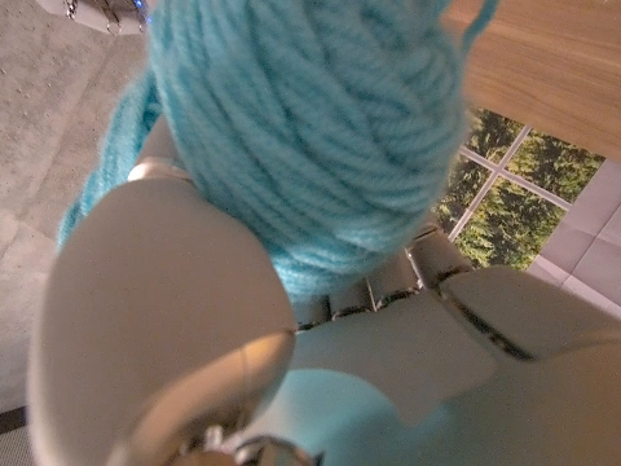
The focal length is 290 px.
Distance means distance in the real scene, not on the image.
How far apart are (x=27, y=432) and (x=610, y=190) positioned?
70.47 inches

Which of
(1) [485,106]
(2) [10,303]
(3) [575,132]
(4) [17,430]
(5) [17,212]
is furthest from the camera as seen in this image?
(4) [17,430]

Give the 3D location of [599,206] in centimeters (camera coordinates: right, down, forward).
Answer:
(45.1, -3.8, 47.3)

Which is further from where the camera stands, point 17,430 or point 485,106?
point 17,430

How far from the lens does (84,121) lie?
781 millimetres

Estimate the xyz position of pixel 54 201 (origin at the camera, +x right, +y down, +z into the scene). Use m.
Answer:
(-0.755, -0.086, 0.818)

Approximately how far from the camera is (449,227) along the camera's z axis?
1.736 ft

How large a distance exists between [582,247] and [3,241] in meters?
1.318

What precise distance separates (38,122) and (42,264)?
1.390ft

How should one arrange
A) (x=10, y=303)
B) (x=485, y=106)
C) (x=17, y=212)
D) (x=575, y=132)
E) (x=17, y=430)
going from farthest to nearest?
(x=17, y=430)
(x=10, y=303)
(x=17, y=212)
(x=485, y=106)
(x=575, y=132)

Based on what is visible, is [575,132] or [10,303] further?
[10,303]

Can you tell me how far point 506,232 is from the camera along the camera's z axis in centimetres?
50.1

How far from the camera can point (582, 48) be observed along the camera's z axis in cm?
35.6

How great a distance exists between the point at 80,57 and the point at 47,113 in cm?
15.6

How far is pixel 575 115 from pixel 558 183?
99 millimetres

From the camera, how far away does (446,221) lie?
0.532 metres

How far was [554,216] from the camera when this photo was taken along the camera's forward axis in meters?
0.487

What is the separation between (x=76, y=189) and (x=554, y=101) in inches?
45.05

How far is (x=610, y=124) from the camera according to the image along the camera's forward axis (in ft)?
1.384

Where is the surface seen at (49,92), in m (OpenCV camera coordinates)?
(-0.651, -0.322, 0.697)

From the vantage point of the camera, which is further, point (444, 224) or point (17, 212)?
point (17, 212)

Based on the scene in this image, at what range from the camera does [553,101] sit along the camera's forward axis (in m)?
0.443

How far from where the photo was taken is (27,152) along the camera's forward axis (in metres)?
0.717
